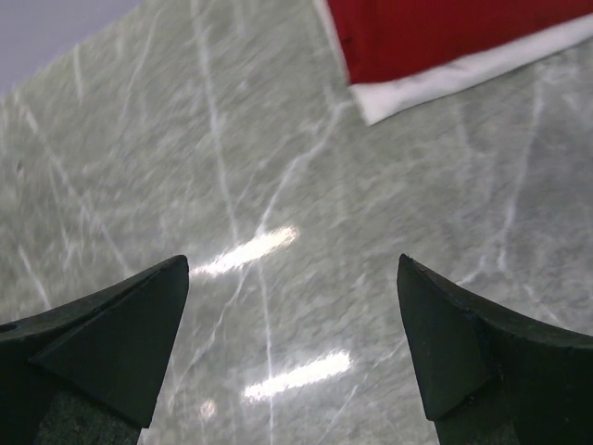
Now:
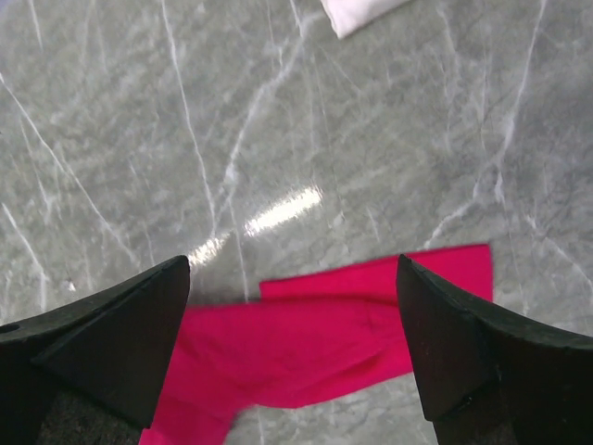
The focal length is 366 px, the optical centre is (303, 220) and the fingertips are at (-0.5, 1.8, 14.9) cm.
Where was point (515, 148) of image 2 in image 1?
[516, 227]
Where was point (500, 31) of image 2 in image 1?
[503, 132]
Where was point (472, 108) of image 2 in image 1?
[479, 191]
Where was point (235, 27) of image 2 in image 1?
[274, 105]
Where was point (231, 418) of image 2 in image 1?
out of view
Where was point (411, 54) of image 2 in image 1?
[430, 142]
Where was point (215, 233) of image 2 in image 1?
[242, 287]
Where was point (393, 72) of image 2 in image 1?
[414, 156]
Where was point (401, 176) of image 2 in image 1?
[418, 245]
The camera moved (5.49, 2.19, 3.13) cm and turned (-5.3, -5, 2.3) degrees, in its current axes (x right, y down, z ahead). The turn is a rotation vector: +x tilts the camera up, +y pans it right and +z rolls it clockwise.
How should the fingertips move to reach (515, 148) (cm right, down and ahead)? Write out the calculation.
Same point in image 1: (516, 227)
Lens distortion: small
Without the rotation = (516, 227) rotated by (5.3, 5, -2.3) degrees = (562, 183)
Parallax in x = 562 - 515 = 47 px
Pixels from centre = 562 - 303 = 259 px
Depth = (focal length * move right - pixels from centre * move ahead) / parallax = (366 * 5.49 - 259 * 3.13) / 47 = (2009.34 - 810.67) / 47 = 1198.67 / 47 = 25.5 cm
Right of the camera ~ 14.9 cm
Down from the camera ~ -5.1 cm
Offset = (right, down, depth) - fingertips = (14.9, -5.1, 25.5) - (-0.5, 1.8, 14.9) = (15.4, -6.9, 10.6) cm
Is that point where the fingertips would close? no
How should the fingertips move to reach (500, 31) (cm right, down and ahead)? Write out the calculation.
Same point in image 1: (503, 132)
Lens distortion: small
Without the rotation = (503, 132) rotated by (5.3, 5, -2.3) degrees = (549, 80)
Parallax in x = 549 - 500 = 49 px
Pixels from centre = 549 - 303 = 246 px
Depth = (focal length * move right - pixels from centre * move ahead) / parallax = (366 * 5.49 - 246 * 3.13) / 49 = (2009.34 - 769.98) / 49 = 1239.36 / 49 = 25.3 cm
Right of the camera ~ 13.8 cm
Down from the camera ~ -13.2 cm
Offset = (right, down, depth) - fingertips = (13.8, -13.2, 25.3) - (-0.5, 1.8, 14.9) = (14.3, -15.0, 10.4) cm
Is that point where the fingertips would close? no
